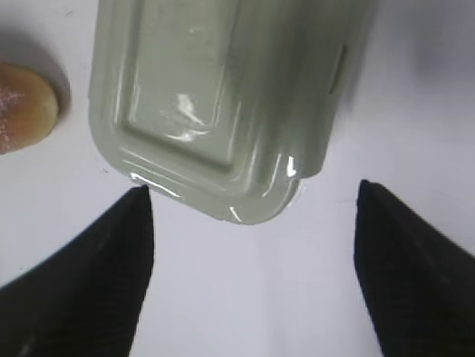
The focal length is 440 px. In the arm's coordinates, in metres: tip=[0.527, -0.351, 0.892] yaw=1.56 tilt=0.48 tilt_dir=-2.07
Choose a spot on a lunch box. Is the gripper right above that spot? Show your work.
Lunch box: pixel (228, 57)
Spot straight below the gripper: (300, 169)
Error right in the image ≈ -0.027 m
Error up in the image ≈ 0.039 m
Image right, in the arm's axes = (cos(yaw), sin(yaw)) = (cos(1.56), sin(1.56)) = (0.011, 1.000)
Image up, in the arm's axes = (-sin(yaw), cos(yaw)) = (-1.000, 0.011)
Move = error right × image right + error up × image up = -0.027 × (0.011, 1.000) + 0.039 × (-1.000, 0.011) = (-0.039, -0.027) m
Target = tip + move = (0.527, -0.351) + (-0.039, -0.027) = (0.488, -0.378) m
Length of the move = √((-0.039)² + (-0.027)²) = 0.047 m
Lined up (within 0.02 m)? 0.047 ≥ 0.02, so no
